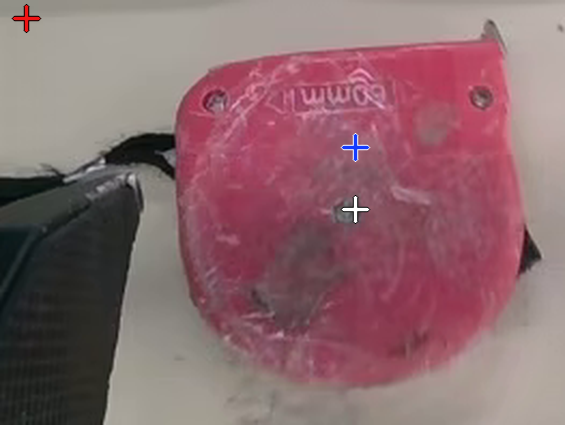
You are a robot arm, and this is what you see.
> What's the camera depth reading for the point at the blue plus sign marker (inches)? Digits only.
5.6
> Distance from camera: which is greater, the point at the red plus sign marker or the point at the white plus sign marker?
point at the red plus sign marker
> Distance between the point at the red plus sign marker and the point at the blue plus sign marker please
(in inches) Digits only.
3.0
